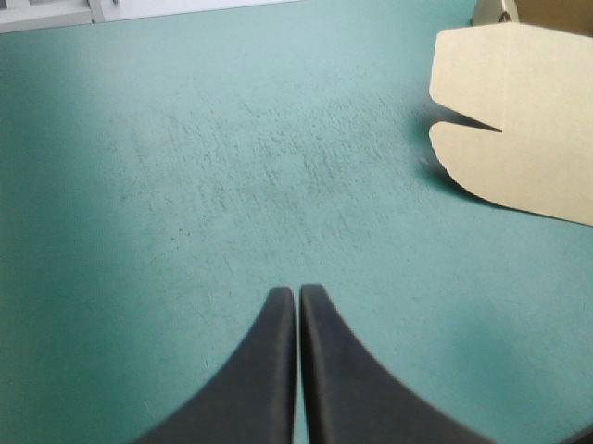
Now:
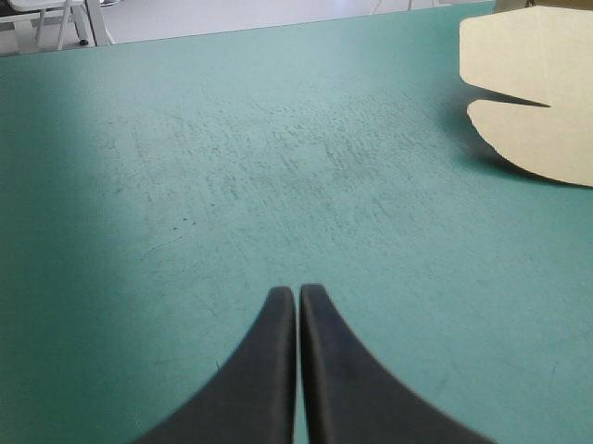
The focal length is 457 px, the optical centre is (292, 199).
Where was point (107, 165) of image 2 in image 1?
[111, 169]
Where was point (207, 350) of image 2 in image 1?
[199, 351]
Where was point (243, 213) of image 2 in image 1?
[229, 225]
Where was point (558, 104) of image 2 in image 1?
[509, 129]
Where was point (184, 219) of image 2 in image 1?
[180, 230]
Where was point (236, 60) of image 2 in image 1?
[227, 48]
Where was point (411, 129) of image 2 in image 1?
[381, 140]
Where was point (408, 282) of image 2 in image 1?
[358, 296]
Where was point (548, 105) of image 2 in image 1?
[500, 130]
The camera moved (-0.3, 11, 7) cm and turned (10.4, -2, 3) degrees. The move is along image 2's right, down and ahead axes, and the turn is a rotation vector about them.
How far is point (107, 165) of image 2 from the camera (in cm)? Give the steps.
Match in image 1: (111, 169)
Lens distortion: small
With the camera's turn undone = (111, 169) rotated by (-10.4, 2, -3) degrees = (129, 261)
Parallax in y = 261 − 165 = 96 px
Pixels from centre = 261 − 199 = 62 px
Depth = (focal length × move down − pixels from centre × move ahead) / parallax = (457 × 11 − 62 × 7) / 96 = (5027 − 434) / 96 = 4593 / 96 = 47.8 cm
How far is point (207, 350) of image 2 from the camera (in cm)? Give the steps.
Match in image 1: (199, 351)
Lens distortion: small
With the camera's turn undone = (199, 351) rotated by (-10.4, 2, -3) degrees = (219, 454)
Parallax in y = 454 − 350 = 104 px
Pixels from centre = 454 − 199 = 255 px
Depth = (focal length × move down − pixels from centre × move ahead) / parallax = (457 × 11 − 255 × 7) / 104 = (5027 − 1785) / 104 = 3242 / 104 = 31.2 cm
